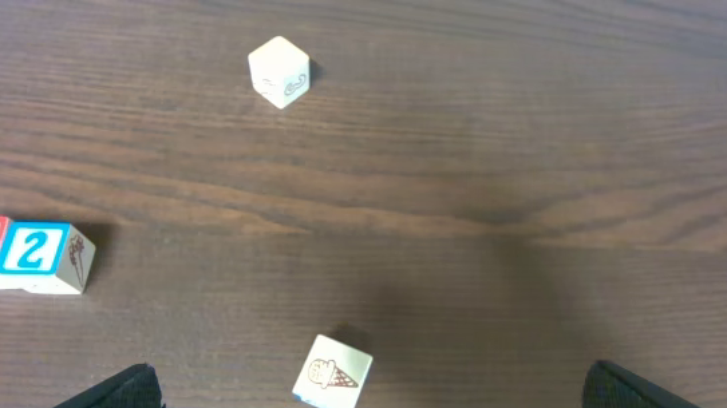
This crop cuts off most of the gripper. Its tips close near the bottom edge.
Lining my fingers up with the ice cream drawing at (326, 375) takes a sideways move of 19 mm left.
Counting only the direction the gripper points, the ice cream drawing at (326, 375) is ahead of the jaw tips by 90 mm.
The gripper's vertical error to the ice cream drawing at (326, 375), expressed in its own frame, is 74 mm down.
